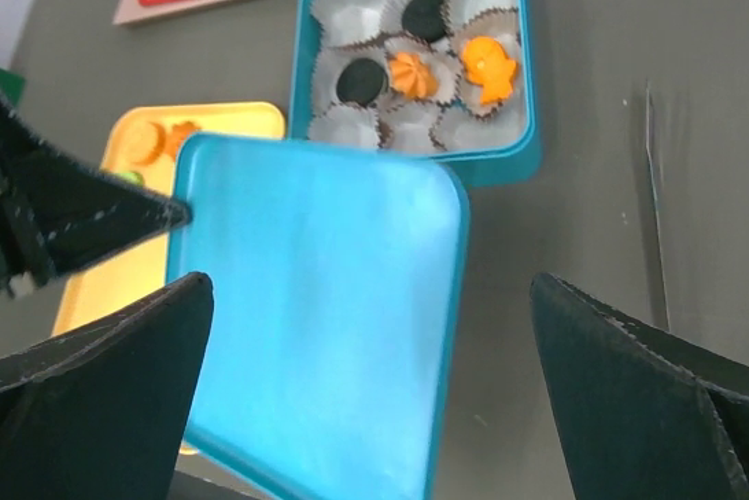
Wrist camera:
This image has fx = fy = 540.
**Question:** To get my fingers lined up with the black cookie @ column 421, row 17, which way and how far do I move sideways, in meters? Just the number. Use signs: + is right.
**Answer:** +0.037

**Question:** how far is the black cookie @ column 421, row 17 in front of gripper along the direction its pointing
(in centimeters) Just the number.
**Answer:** 33.6

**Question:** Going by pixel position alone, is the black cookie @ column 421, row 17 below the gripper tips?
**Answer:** no

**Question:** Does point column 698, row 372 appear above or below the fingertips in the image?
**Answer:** below

